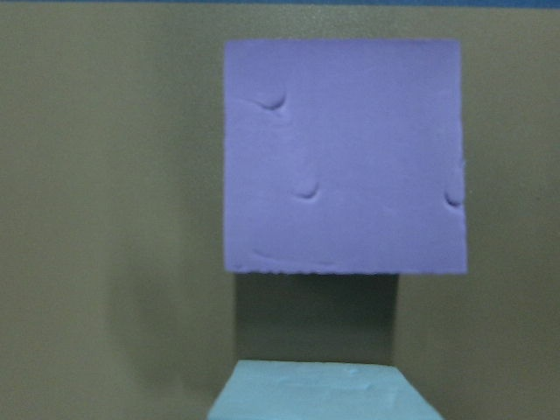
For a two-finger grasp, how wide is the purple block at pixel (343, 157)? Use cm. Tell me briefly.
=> The purple block at pixel (343, 157) measures 6.0 centimetres across.
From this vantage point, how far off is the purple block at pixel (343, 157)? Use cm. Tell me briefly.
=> Looking through the camera, the purple block at pixel (343, 157) is about 10.2 centimetres away.
